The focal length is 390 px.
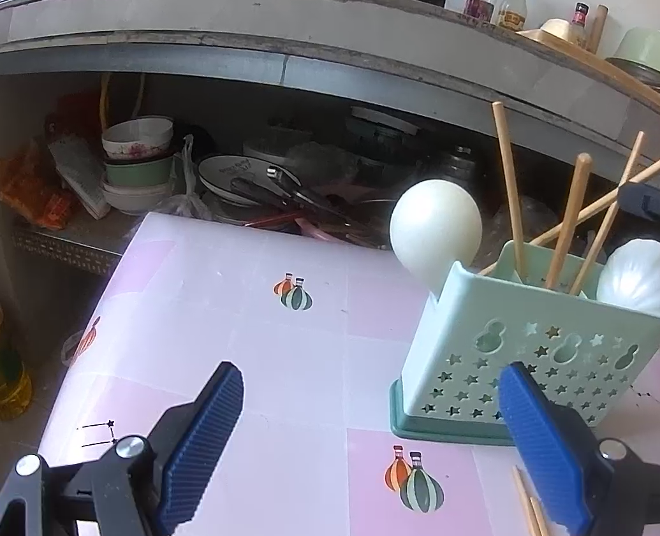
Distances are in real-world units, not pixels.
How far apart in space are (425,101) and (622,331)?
0.305m

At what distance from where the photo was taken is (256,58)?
15.20 inches

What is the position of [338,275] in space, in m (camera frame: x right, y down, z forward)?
(0.009, 0.008, 0.429)

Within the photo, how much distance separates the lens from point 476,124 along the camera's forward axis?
1.290 feet

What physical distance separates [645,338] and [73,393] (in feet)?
1.363

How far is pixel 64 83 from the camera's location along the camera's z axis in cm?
63.1

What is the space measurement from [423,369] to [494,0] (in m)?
0.791

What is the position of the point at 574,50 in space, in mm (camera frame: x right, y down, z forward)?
(252, -233, 308)

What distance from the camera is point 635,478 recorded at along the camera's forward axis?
53 millimetres

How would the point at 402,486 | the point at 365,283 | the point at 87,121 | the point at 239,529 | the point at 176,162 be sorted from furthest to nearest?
the point at 87,121 > the point at 176,162 > the point at 365,283 > the point at 402,486 > the point at 239,529

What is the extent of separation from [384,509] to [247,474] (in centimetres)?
8.9

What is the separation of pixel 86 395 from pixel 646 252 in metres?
0.418

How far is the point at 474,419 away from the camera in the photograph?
0.254 metres

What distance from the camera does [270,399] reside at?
10.80 inches

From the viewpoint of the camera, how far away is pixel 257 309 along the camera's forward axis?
356 mm

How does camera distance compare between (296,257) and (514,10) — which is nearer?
(296,257)

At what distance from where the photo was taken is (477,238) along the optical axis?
0.687ft

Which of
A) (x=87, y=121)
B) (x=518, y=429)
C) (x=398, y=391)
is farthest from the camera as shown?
(x=87, y=121)

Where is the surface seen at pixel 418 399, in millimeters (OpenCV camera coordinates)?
(58, 88, 247)

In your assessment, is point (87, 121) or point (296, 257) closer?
point (296, 257)

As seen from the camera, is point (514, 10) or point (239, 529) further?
point (514, 10)

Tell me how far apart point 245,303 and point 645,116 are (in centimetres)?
47.5

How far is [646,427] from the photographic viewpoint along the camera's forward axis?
0.282 metres
